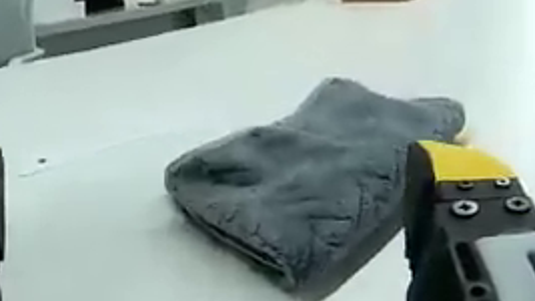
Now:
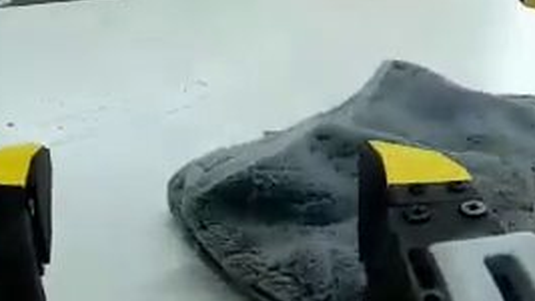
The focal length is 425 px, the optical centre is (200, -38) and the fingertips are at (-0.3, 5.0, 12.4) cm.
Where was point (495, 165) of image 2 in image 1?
[381, 151]
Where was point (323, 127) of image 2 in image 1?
[261, 128]
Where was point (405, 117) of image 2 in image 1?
[327, 120]
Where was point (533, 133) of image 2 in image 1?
[418, 128]
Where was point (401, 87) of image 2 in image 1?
[332, 98]
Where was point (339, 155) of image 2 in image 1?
[267, 147]
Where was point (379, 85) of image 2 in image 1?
[317, 97]
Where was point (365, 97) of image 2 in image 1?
[306, 106]
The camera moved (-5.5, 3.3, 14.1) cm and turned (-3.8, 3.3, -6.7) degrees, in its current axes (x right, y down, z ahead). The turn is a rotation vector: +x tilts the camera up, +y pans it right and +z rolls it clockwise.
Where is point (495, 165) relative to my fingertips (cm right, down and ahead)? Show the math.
Match in image 1: (381, 151)
Lens distortion: too large to triangulate
Depth by eye: about 15.9 cm
Right of the camera: about 15.1 cm
Down from the camera: about 10.4 cm
From the fingertips = (right, down, depth) - fingertips = (15.1, 10.4, 15.9) - (-0.3, 5.0, 12.4) = (15.4, 5.4, 3.5) cm
Would the fingertips close on that exact spot? no
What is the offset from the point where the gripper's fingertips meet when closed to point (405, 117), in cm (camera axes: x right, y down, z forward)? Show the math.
Match in image 1: (327, 120)
Lens distortion: too large to triangulate
Depth by eye: about 25.0 cm
Right of the camera: about 13.9 cm
Down from the camera: about 10.5 cm
From the fingertips = (right, down, depth) - fingertips = (13.9, 10.5, 25.0) - (-0.3, 5.0, 12.4) = (14.2, 5.5, 12.6) cm
Would the fingertips close on that exact spot? no
